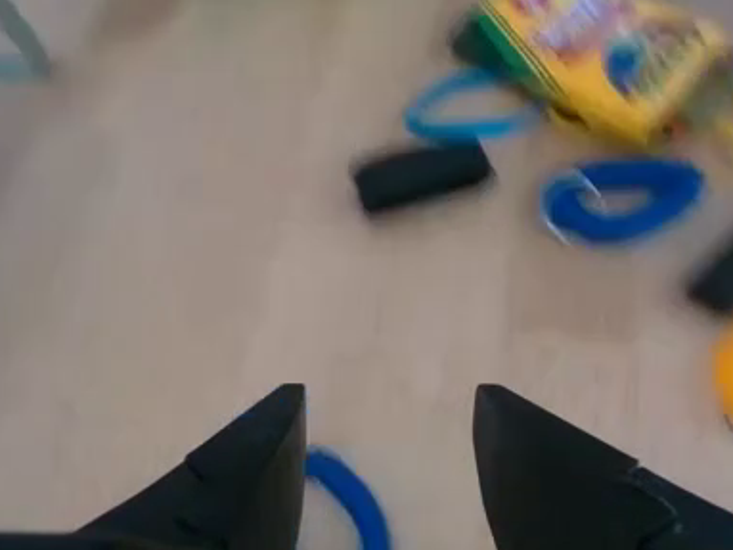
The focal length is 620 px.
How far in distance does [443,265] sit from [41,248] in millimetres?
178

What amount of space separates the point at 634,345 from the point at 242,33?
240 millimetres

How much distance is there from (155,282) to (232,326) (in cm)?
4.2

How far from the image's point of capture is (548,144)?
0.894 feet

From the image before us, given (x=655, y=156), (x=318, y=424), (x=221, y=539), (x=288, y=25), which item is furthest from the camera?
(x=288, y=25)

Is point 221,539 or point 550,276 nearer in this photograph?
point 221,539

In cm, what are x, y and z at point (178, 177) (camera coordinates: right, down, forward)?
(-8.7, -4.5, 28.3)

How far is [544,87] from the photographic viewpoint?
0.273m

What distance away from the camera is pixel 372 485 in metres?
0.211

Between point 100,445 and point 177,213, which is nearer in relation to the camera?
point 100,445

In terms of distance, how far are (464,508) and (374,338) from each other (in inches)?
2.73

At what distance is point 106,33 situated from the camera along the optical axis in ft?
1.095

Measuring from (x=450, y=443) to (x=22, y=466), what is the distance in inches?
6.35

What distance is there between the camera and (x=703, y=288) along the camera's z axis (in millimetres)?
226

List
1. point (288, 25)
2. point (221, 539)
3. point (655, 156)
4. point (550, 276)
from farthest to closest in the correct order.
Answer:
point (288, 25), point (655, 156), point (550, 276), point (221, 539)

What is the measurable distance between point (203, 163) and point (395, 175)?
93 millimetres

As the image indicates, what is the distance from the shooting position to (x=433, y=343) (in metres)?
0.234

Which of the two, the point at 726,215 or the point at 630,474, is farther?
the point at 726,215

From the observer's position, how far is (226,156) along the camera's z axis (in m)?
0.286

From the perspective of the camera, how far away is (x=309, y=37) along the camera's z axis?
1.040ft

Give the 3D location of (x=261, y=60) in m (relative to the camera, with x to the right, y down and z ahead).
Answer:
(-0.053, -0.107, 0.313)

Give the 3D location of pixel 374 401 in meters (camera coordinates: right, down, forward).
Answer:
(0.002, 0.046, 0.225)

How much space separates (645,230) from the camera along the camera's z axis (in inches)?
9.58
